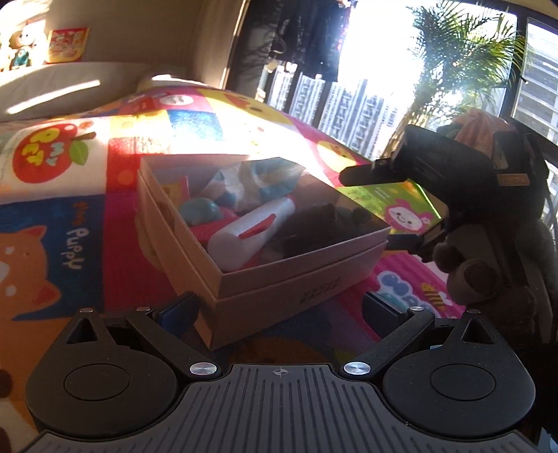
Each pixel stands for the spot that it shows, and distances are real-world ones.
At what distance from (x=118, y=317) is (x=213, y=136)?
36.4 cm

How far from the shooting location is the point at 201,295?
0.435 ft

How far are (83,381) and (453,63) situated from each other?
7.085ft

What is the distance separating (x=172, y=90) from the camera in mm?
516

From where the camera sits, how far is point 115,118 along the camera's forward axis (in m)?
0.330

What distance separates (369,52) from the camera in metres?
2.077

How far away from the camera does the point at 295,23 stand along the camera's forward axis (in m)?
1.393

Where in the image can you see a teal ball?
(200,210)

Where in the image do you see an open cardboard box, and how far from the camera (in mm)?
(279, 278), 148 mm

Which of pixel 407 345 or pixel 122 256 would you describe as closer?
pixel 407 345

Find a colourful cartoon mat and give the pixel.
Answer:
(70, 208)

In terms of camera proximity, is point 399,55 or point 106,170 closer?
point 106,170

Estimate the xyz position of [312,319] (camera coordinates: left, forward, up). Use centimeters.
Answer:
(-2.7, 20.5, -7.4)

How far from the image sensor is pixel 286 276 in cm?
15.1

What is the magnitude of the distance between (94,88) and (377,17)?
260.6 centimetres

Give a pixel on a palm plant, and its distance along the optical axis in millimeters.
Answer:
(453,62), 1259 millimeters

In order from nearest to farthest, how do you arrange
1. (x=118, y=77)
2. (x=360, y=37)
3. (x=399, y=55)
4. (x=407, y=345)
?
1. (x=407, y=345)
2. (x=118, y=77)
3. (x=399, y=55)
4. (x=360, y=37)

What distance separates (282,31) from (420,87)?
1072 millimetres

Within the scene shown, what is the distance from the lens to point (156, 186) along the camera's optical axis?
18.4cm

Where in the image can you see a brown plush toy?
[467, 264]

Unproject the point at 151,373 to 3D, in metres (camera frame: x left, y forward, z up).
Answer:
(0.033, 0.054, -0.037)

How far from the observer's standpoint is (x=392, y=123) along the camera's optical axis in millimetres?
2069
